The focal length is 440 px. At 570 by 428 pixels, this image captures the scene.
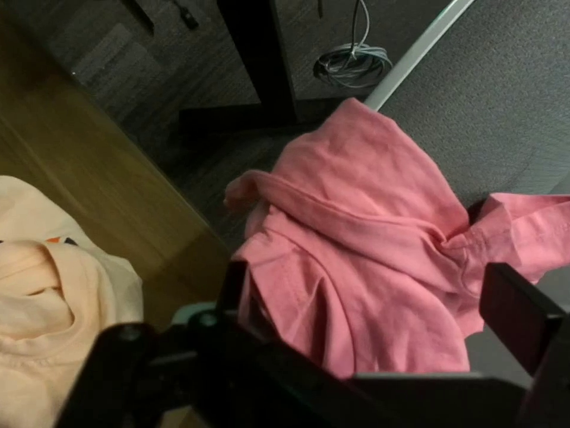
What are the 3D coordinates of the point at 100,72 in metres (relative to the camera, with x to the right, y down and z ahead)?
(-0.589, -0.450, 1.392)

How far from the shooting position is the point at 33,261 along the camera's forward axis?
29.0cm

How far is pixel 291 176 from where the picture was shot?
20.4cm

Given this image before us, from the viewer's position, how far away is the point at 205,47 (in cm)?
136.0

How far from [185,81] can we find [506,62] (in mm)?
1271

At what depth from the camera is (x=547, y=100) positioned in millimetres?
218

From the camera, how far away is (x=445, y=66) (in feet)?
0.68

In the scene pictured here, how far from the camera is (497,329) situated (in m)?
0.15

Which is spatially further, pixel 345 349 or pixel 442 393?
pixel 345 349

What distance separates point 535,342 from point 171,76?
1.39m

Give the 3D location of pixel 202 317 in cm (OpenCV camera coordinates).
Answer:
(-2.2, 2.7, 11.4)

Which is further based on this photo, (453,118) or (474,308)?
(474,308)

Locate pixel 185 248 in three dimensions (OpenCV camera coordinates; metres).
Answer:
(-0.130, 0.046, 0.569)

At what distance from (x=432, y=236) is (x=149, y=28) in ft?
1.65

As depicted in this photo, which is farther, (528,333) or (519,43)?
(519,43)

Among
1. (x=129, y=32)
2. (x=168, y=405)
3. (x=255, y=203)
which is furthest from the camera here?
(x=129, y=32)

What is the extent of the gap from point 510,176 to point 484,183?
0.03m

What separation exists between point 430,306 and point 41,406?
0.793ft

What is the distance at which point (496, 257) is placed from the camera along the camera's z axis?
0.653 feet

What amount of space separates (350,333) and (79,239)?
0.781 ft

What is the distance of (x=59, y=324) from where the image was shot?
279 mm

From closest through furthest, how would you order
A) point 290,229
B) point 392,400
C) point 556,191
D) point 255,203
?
point 392,400, point 290,229, point 255,203, point 556,191

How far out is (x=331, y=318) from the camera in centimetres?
19.3
